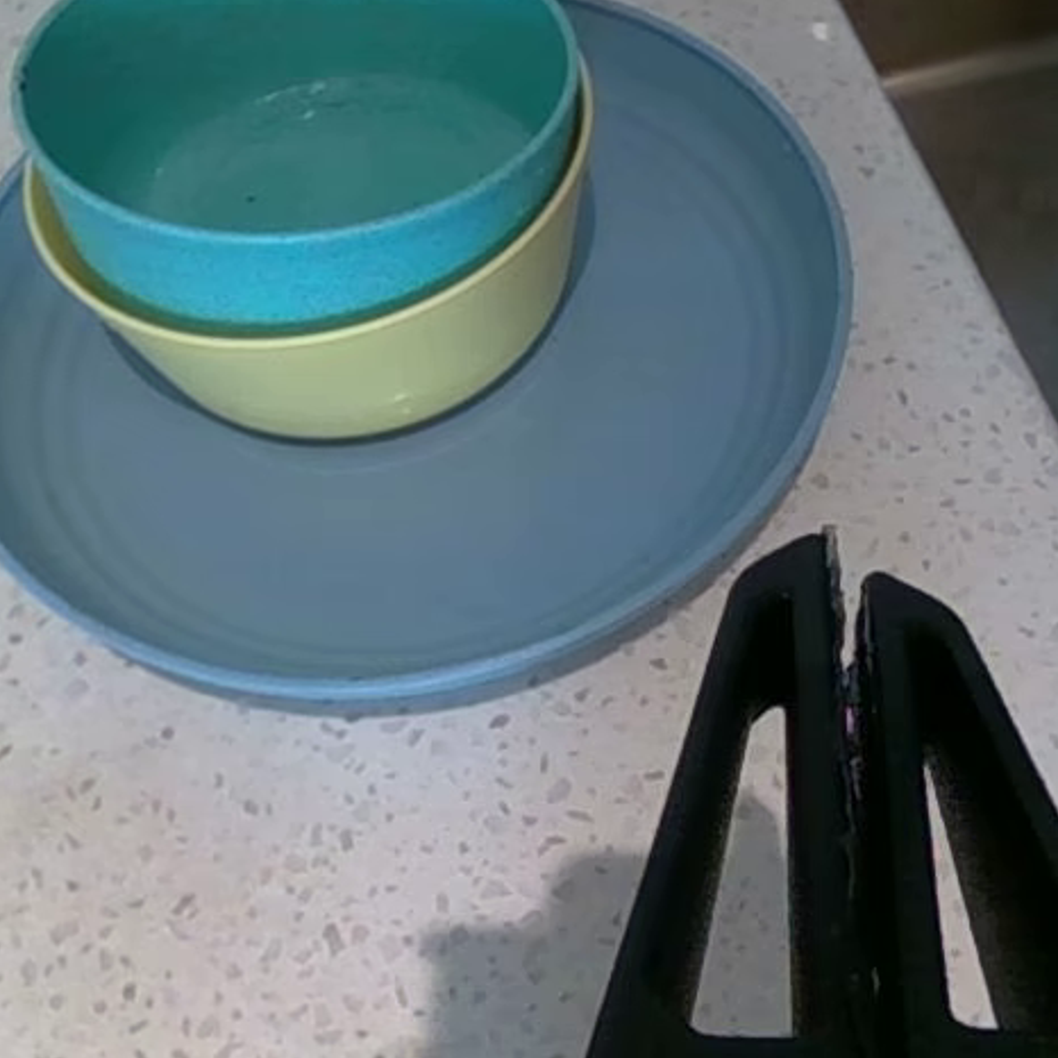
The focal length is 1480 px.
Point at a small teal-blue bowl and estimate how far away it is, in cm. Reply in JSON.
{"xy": [296, 91], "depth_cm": 34.8}
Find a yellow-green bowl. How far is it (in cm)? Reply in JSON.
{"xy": [387, 371], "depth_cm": 29.8}
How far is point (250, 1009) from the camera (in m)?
0.267
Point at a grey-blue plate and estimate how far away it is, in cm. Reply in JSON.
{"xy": [407, 568], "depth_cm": 30.6}
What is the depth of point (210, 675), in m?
0.275
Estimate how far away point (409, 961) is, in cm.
27.1
